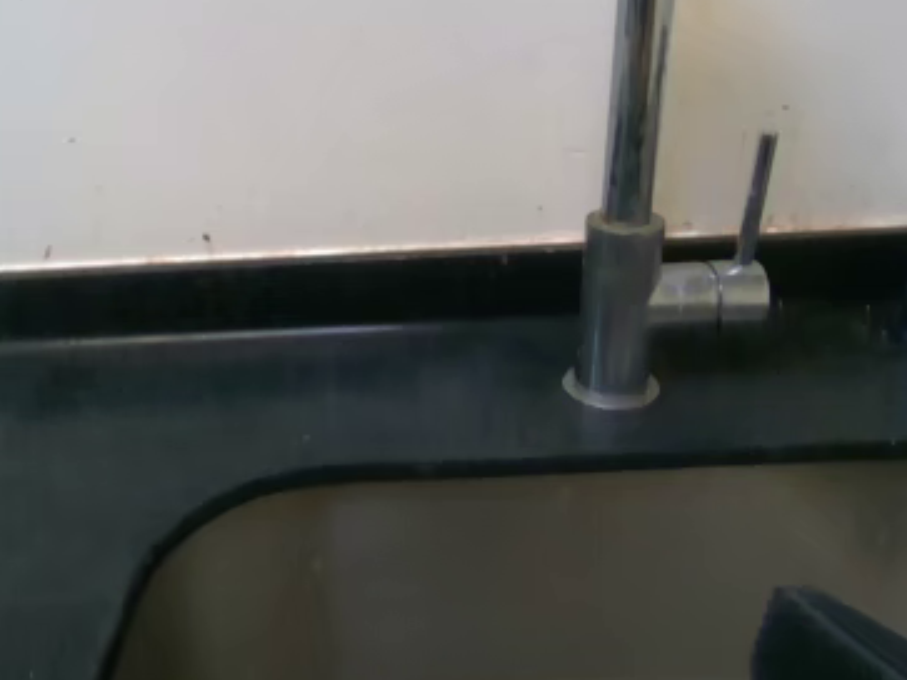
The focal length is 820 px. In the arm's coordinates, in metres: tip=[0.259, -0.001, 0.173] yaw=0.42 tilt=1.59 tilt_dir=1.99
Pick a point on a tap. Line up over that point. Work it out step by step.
Tap: at (643, 293)
Spot straight below the gripper: below the picture
Error right in the picture: about 0.120 m
Error up in the picture: about 0.287 m
Picture right, in the arm's axes = (cos(yaw), sin(yaw)) = (cos(0.42), sin(0.42)) = (0.913, 0.408)
Picture up, in the arm's axes = (-sin(yaw), cos(yaw)) = (-0.408, 0.913)
Move = error right * picture right + error up * picture up = 0.120 * (0.913, 0.408) + 0.287 * (-0.408, 0.913) = (-0.008, 0.311) m
Goal = tip + move = (0.259, -0.001) + (-0.008, 0.311) = (0.251, 0.310) m
Length of the move = sqrt((-0.008)^2 + 0.311^2) = 0.311 m
Lined up before the move (within 0.02 m)? 0.311 >= 0.02, so no
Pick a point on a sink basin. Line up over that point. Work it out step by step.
Sink basin: at (503, 618)
Spot straight below the gripper: below the picture
Error right in the picture: about 0.044 m
Error up in the picture: about 0.236 m
Picture right, in the arm's axes = (cos(yaw), sin(yaw)) = (cos(0.42), sin(0.42)) = (0.913, 0.408)
Picture up, in the arm's axes = (-sin(yaw), cos(yaw)) = (-0.408, 0.913)
Move = error right * picture right + error up * picture up = 0.044 * (0.913, 0.408) + 0.236 * (-0.408, 0.913) = (-0.056, 0.233) m
Goal = tip + move = (0.259, -0.001) + (-0.056, 0.233) = (0.203, 0.232) m
Length of the move = sqrt((-0.056)^2 + 0.233^2) = 0.240 m
Lined up before the move (within 0.02 m)? 0.240 >= 0.02, so no
